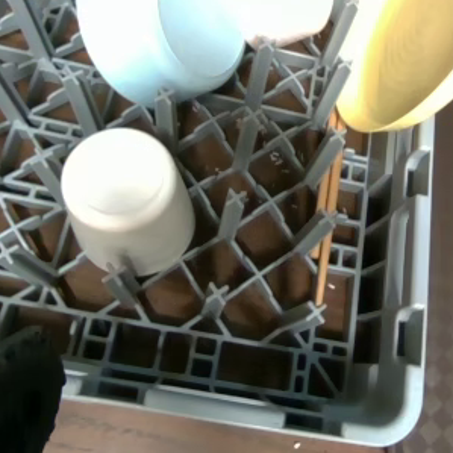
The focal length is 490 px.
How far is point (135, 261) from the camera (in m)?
0.280
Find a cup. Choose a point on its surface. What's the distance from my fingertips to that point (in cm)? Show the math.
Where the fingertips would meet: at (280, 355), depth: about 9.5 cm
Cup: at (124, 193), depth: about 24.7 cm
Ahead = object depth - fingertip depth = 24.7 - 9.5 = 15.2 cm
Right of the fingertips: about -8.0 cm
Down from the fingertips: about -2.8 cm
Distance = sqrt(ahead^2 + right^2 + down^2) = sqrt(15.2^2 + (-8.0)^2 + (-2.8)^2) = 17.4 cm
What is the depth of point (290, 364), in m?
0.325
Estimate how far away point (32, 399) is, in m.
0.088
